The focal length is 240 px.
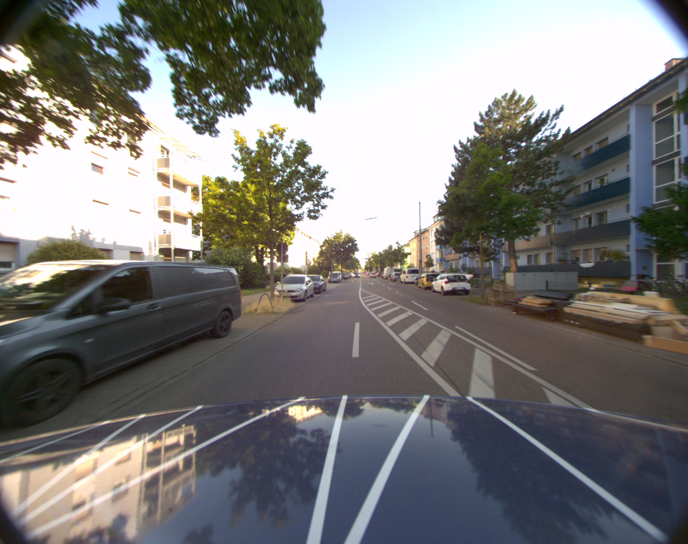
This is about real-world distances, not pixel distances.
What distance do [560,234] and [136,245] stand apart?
1302 inches

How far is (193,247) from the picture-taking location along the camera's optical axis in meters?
19.4

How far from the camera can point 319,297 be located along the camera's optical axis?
1676 cm

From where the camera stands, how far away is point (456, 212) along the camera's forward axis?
41.3ft

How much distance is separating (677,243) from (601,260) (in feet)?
41.5

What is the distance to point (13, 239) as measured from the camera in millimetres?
10759

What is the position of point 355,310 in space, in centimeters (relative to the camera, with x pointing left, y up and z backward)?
(-43, -156, -1068)

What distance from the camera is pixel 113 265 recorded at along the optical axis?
1196 cm

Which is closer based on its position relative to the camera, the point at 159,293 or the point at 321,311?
the point at 159,293

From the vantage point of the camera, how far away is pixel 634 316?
17.9ft

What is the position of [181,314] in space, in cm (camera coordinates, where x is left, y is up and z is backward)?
(314, -77, -465)

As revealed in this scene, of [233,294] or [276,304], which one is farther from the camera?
[276,304]

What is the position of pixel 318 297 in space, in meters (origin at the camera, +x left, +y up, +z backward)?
(1.87, -1.57, -16.65)

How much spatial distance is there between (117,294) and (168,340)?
1179 millimetres

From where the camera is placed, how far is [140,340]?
3801 millimetres

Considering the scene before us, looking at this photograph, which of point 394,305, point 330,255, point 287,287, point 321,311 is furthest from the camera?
point 330,255

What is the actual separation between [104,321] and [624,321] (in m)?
9.81

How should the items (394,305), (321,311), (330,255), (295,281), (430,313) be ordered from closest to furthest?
(430,313) → (321,311) → (394,305) → (295,281) → (330,255)

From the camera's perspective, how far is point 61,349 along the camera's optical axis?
285 cm

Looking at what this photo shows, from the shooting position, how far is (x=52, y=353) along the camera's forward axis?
2.74 m

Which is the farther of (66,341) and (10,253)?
(10,253)

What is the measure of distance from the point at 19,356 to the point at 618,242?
27.7 metres

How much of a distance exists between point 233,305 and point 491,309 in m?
10.5
